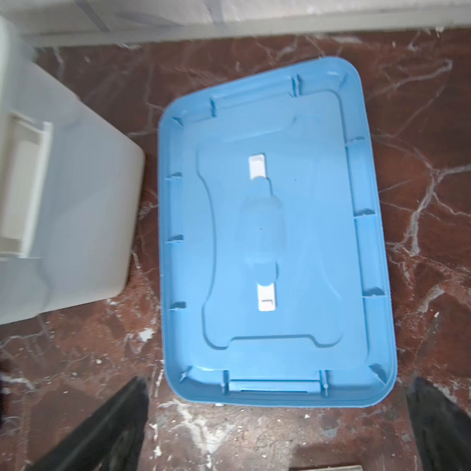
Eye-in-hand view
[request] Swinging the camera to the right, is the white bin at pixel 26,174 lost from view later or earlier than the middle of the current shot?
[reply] earlier
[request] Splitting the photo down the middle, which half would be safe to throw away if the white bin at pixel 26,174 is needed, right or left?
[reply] right
